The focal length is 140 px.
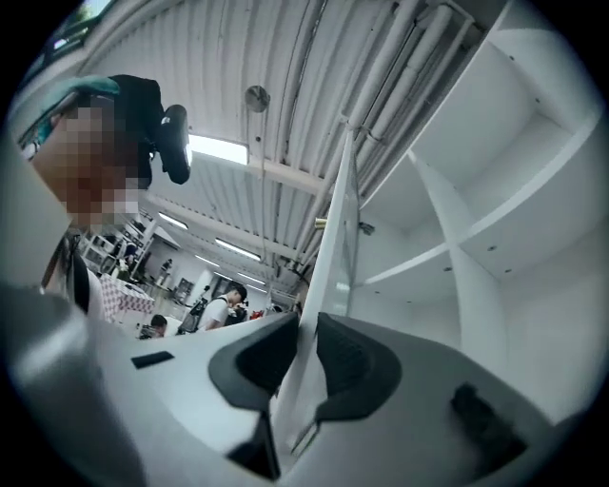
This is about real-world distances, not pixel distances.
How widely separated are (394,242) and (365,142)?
0.76 m

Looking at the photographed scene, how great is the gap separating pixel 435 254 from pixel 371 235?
0.32 m

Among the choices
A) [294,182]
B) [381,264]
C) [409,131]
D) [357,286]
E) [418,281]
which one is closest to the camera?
[418,281]

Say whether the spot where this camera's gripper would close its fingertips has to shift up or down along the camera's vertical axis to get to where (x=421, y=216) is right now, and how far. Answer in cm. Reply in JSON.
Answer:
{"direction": "up", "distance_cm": 15.6}

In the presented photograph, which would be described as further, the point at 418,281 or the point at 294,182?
the point at 294,182

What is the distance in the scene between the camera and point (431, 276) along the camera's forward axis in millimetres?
225

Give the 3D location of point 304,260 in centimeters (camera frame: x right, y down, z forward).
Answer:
(-4.6, 32.3, 268.4)

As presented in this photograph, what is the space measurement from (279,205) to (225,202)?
118.1 cm

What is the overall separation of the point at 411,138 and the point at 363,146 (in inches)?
13.60

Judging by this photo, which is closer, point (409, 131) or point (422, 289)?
point (422, 289)

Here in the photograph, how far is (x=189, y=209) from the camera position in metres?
3.12

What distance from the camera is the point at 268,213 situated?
247.5 cm

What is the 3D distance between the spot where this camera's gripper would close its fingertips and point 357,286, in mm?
299

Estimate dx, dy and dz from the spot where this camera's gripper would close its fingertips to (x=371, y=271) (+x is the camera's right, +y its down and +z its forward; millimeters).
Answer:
(212, 37, 319)

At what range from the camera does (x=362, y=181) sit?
3.654 feet

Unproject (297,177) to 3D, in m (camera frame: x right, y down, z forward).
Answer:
(-0.101, -0.732, 1.514)

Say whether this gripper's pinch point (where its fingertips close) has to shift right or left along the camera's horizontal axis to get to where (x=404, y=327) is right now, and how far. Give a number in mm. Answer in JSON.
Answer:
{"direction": "right", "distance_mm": 303}

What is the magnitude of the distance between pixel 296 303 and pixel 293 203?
2.02 metres

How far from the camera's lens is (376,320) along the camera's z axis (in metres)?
0.32

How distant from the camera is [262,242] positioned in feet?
10.65

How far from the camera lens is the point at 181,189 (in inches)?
97.45

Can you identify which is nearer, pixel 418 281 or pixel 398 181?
pixel 418 281

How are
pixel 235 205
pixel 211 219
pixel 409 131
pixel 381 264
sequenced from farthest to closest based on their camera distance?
pixel 211 219 > pixel 235 205 > pixel 409 131 > pixel 381 264

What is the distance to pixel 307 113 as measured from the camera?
104.8 cm

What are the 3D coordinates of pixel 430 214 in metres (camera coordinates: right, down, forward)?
(0.470, -0.108, 0.439)

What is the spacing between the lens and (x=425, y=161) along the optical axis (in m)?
0.30

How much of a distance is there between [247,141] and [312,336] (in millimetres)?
1892
